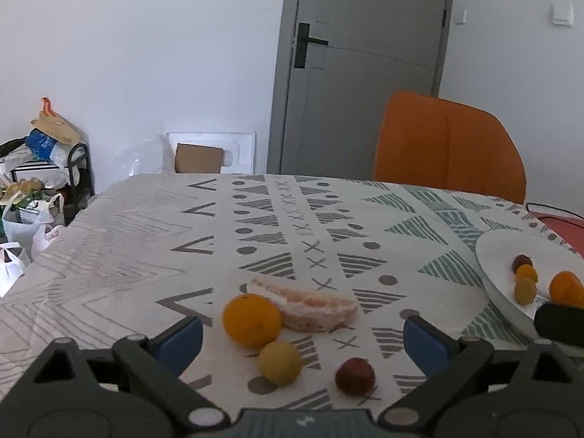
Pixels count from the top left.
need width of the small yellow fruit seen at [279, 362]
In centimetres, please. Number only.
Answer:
2.7
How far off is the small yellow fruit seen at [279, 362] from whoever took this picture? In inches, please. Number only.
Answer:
7.3
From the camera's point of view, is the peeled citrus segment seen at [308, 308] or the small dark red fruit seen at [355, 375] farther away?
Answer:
peeled citrus segment
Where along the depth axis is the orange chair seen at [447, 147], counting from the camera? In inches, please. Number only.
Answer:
31.1
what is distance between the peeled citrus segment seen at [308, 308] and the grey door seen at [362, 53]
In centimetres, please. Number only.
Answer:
159.5
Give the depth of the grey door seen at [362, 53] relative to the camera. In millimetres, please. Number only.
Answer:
1456
